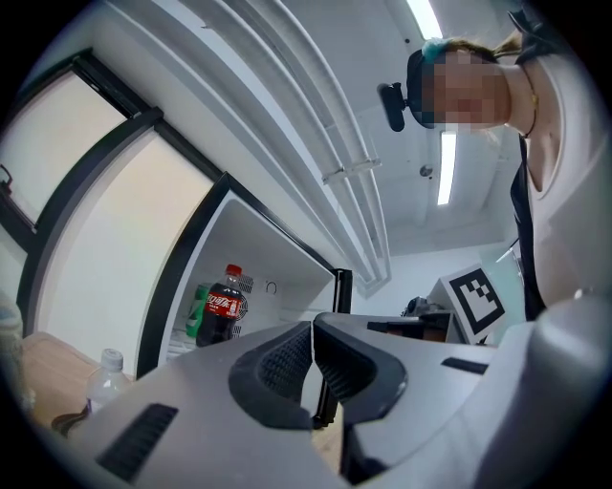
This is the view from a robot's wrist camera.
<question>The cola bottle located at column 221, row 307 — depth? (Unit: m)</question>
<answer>0.206 meters</answer>
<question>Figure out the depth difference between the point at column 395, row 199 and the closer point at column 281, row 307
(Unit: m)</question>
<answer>1.990 meters</answer>
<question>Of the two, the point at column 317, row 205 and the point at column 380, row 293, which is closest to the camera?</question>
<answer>The point at column 317, row 205</answer>
